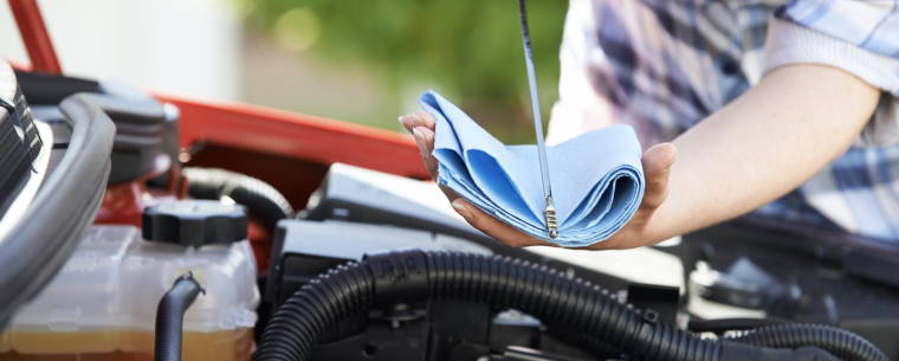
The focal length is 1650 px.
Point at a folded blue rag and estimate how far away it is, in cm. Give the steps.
Pixel: (518, 186)
Endpoints: (435, 150), (639, 202)
Size in the image = sqrt((639 - 435)**2 + (202 - 150)**2) = 211 px
Physical size ~ 13.4 cm
Depth = focal length * physical size / size in the image = 1650 * 13.4 / 211 = 104.8 cm
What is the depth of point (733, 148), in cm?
119.8
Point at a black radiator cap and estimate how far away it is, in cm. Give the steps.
Pixel: (194, 223)
Endpoints: (143, 223), (246, 223)
Size in the image = 246 - 143 = 103 px
Physical size ~ 7.4 cm
Depth = focal length * physical size / size in the image = 1650 * 7.4 / 103 = 118.5 cm
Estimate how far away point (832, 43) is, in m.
1.253
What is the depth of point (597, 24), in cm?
172.6
